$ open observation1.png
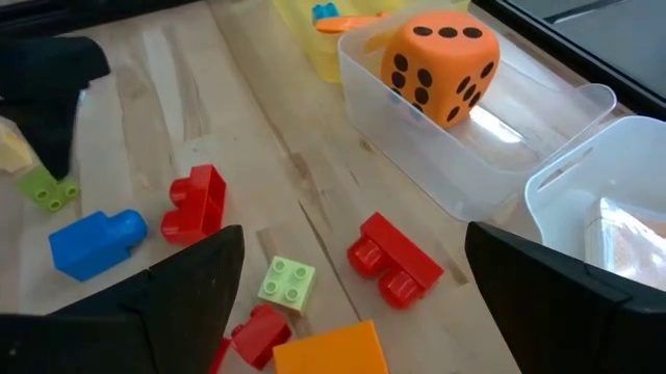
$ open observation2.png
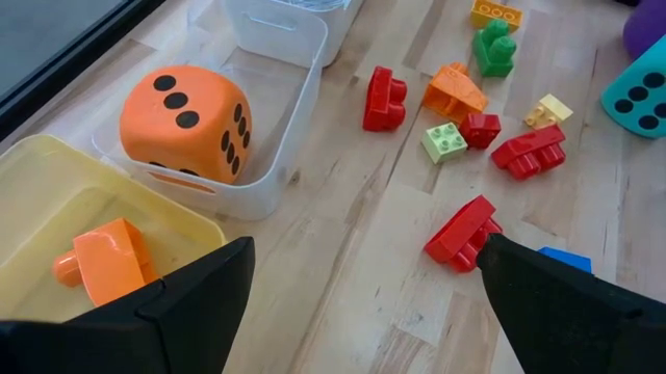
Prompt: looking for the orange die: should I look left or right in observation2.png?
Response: Left

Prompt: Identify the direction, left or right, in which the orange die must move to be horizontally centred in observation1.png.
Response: Left

